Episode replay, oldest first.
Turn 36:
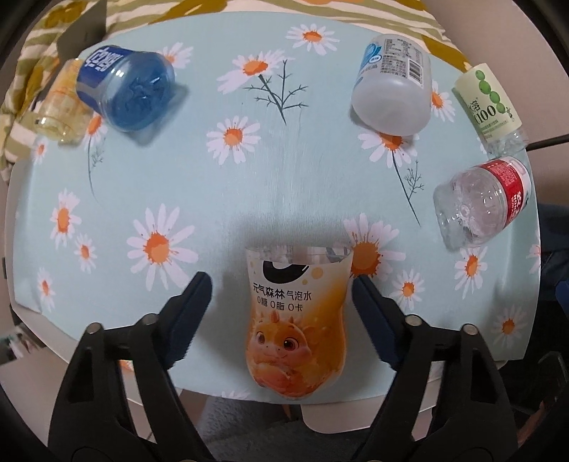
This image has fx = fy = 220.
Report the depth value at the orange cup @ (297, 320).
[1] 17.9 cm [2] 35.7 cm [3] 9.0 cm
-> 3
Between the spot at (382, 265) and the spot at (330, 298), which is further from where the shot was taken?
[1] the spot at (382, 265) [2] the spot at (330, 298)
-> 1
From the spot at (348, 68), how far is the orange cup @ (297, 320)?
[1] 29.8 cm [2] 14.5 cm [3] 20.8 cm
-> 3
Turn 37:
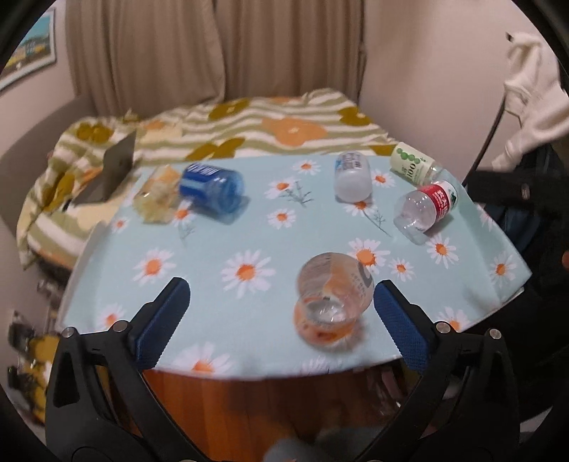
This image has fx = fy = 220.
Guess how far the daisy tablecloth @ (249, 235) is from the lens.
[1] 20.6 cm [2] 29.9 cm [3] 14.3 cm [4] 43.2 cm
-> 2
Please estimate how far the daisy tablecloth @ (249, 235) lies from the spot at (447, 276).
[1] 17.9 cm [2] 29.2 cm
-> 2
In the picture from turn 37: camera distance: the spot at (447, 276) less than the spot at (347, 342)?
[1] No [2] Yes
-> 1
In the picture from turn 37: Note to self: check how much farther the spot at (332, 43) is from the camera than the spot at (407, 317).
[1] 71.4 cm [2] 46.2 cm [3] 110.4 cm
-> 3
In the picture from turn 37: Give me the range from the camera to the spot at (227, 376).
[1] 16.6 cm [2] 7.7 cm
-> 1
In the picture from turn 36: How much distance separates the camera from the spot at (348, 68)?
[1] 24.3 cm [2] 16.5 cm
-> 2
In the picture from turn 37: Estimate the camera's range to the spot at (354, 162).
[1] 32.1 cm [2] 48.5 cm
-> 1
